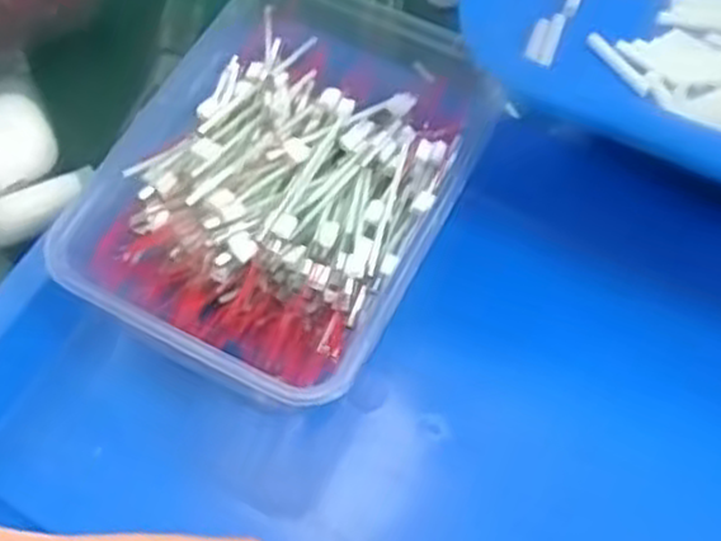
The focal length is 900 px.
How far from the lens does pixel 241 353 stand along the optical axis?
0.340 m

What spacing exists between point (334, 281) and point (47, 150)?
156mm

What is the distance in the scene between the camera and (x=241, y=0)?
368 millimetres

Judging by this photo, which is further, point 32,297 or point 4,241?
point 4,241

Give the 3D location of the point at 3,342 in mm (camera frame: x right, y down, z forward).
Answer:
(-133, 27, 321)

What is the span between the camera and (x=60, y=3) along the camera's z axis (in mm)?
439

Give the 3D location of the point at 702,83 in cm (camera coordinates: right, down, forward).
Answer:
(12.3, -6.8, 35.2)

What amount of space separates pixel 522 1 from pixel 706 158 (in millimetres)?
88

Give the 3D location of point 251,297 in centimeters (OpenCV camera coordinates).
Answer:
(-4.1, 1.0, 33.8)

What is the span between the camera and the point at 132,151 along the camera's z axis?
33.4 cm

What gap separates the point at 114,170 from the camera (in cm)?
32.8

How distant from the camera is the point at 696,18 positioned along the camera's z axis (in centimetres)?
36.7

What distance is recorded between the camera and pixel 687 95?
0.349m

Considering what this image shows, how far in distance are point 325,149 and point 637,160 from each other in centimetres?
15.7

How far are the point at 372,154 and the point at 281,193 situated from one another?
0.038 metres

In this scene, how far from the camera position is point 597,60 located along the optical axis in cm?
35.0

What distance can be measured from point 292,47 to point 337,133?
0.046 metres

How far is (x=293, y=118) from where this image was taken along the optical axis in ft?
1.152

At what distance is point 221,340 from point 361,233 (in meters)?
0.067
